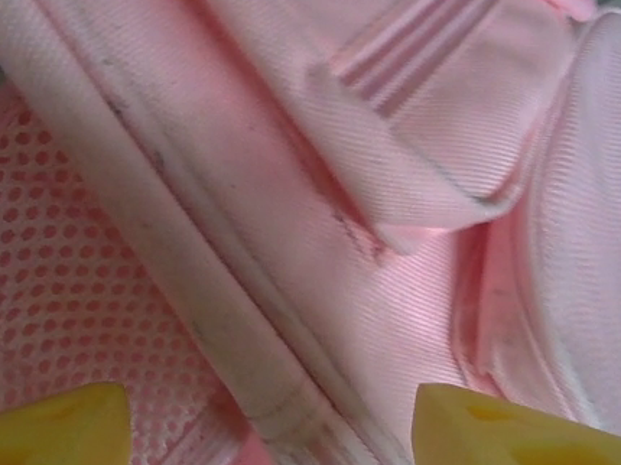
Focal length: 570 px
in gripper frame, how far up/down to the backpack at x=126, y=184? Move 35 mm up.
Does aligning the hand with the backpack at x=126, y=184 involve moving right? no
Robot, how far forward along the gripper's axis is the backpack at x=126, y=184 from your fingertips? It's 12 mm.
